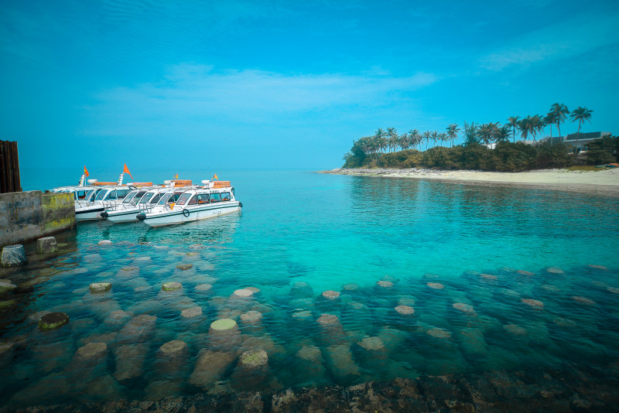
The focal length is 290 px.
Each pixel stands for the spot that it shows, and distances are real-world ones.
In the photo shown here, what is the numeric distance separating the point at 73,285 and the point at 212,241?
8.42 meters

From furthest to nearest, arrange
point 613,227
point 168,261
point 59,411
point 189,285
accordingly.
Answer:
point 613,227, point 168,261, point 189,285, point 59,411

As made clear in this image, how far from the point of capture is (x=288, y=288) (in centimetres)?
1183

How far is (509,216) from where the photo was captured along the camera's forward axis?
26.8 metres

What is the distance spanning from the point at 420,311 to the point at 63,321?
11007 mm

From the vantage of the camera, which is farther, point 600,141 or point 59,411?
point 600,141

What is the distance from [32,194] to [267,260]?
1508 cm

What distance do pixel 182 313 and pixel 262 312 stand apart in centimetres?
254

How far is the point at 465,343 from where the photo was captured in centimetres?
777

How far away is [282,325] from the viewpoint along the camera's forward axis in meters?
8.88

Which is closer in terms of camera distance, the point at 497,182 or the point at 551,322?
the point at 551,322

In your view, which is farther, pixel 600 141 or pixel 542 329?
pixel 600 141

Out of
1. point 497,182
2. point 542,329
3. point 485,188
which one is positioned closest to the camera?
point 542,329

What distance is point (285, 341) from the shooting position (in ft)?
26.2

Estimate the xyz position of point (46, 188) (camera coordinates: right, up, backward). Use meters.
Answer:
(-55.23, 3.82, -61.25)

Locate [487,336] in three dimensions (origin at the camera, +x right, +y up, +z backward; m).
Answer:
(4.95, -3.62, -8.08)

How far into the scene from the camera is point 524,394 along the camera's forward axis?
5.86 meters

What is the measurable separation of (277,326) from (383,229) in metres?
16.1

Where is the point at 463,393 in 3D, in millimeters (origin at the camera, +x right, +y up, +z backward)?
(3140, -3801, -5926)

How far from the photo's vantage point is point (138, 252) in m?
16.6

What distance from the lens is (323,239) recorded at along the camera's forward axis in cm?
2050

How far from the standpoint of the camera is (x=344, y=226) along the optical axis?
24.8 metres

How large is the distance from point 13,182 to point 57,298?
1172 cm
